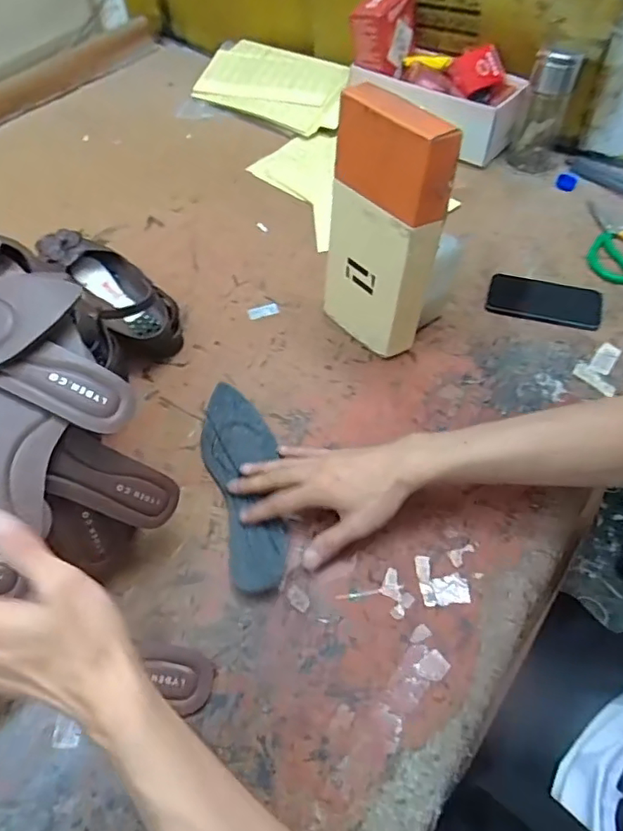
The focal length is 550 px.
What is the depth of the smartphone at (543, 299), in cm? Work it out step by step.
Opposite edges: (487, 291), (602, 312)
Real size across the view ≈ 15.7 cm
Size in the image = √((602 − 487)² + (312 − 291)²) = 117 px
Distance = focal length × real size ÷ size in the image = 550 × 15.7 ÷ 117 = 73.8 cm
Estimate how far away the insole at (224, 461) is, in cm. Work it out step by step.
Opposite edges: (222, 382), (273, 591)
Real size across the view ≈ 23.1 cm
Size in the image = √((273 − 222)² + (591 − 382)²) = 215 px
Distance = focal length × real size ÷ size in the image = 550 × 23.1 ÷ 215 = 59.1 cm
